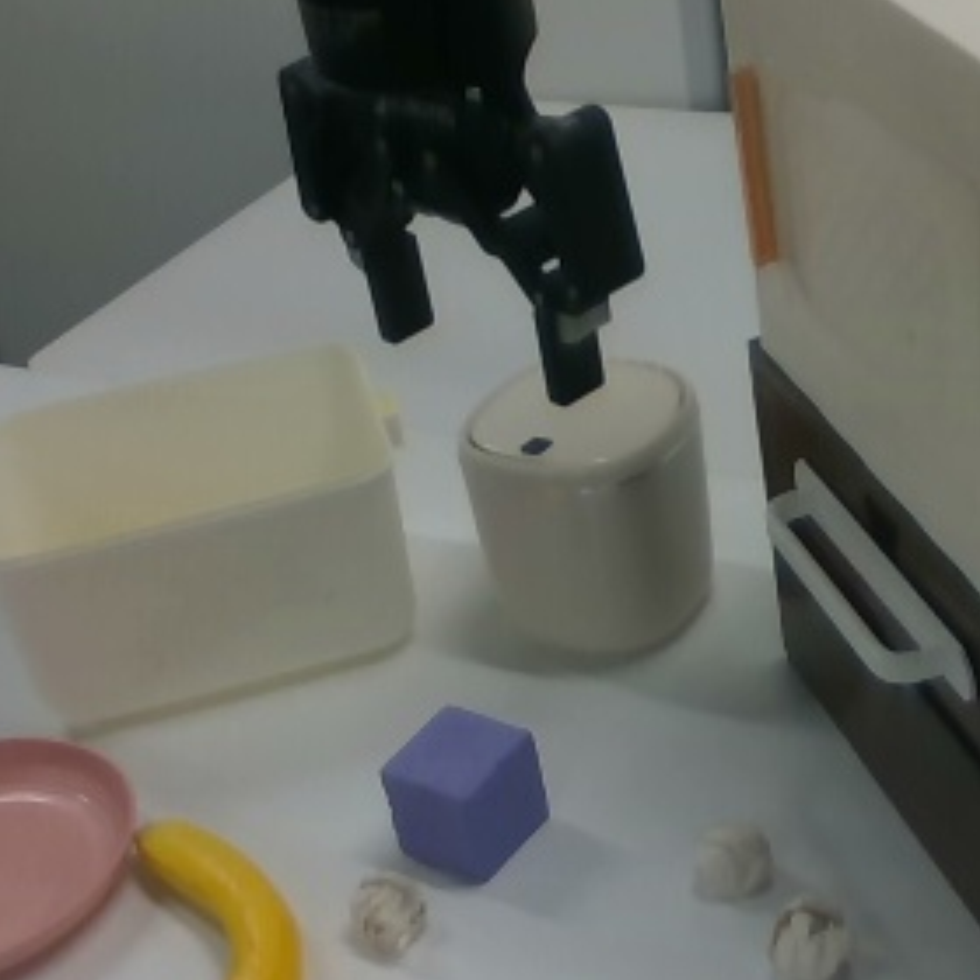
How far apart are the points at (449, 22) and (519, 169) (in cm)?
6.1
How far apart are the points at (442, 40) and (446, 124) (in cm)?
3.7
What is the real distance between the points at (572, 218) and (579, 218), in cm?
0.3
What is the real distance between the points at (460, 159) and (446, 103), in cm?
1.9
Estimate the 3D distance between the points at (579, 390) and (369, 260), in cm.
10.2
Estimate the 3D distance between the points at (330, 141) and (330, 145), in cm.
0.1
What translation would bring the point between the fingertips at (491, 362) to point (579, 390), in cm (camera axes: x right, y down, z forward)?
3.3, 1.4, -4.2
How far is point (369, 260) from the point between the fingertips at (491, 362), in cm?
5.8
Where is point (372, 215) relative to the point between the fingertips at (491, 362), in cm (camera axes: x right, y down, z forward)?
-4.0, -4.9, -1.8
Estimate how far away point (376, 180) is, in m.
0.722
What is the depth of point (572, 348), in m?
0.708
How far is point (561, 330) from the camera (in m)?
0.708
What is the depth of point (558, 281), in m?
0.694
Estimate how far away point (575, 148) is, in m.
0.663
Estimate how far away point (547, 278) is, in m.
0.693
